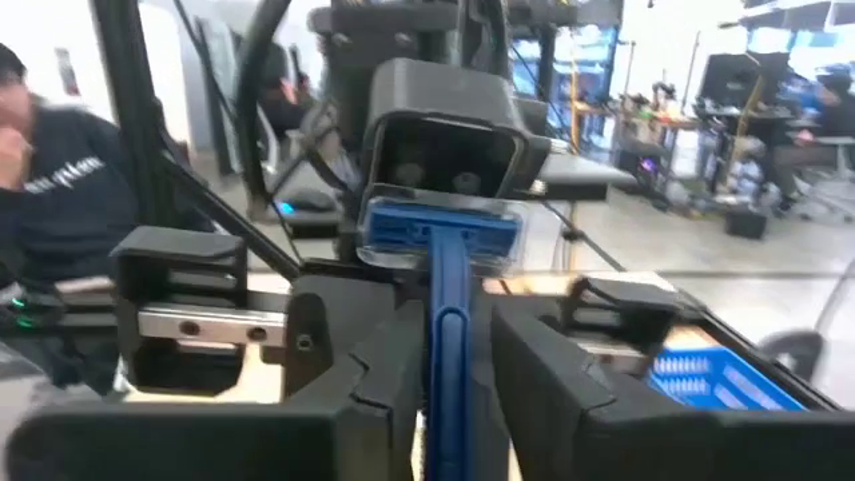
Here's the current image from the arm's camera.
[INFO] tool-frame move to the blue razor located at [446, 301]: 0.5 cm left, 0.8 cm up and 0.6 cm back
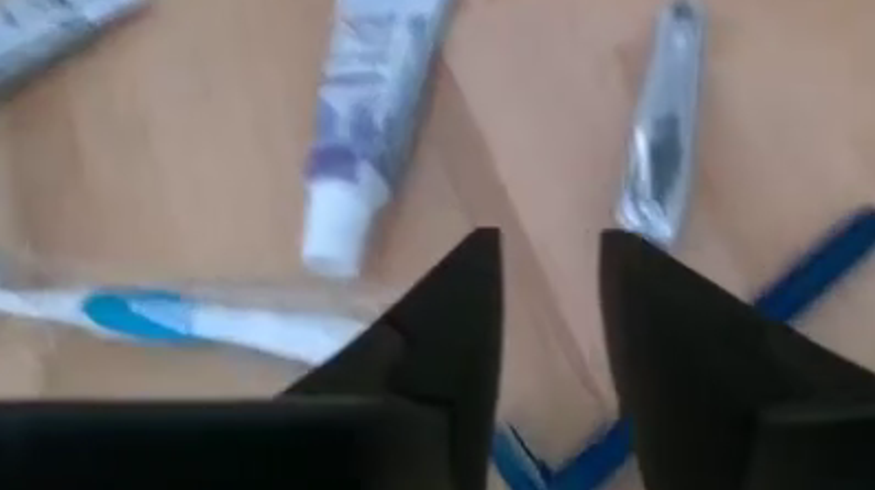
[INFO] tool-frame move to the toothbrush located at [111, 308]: 11.2 cm left, 5.1 cm down and 6.6 cm forward
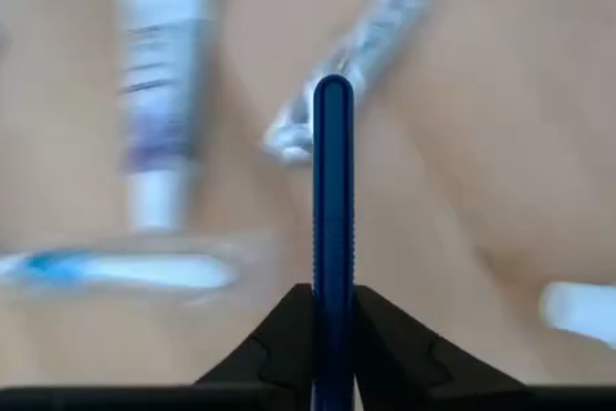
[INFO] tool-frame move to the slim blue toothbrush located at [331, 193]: 0.2 cm left, 3.2 cm up and 0.5 cm back
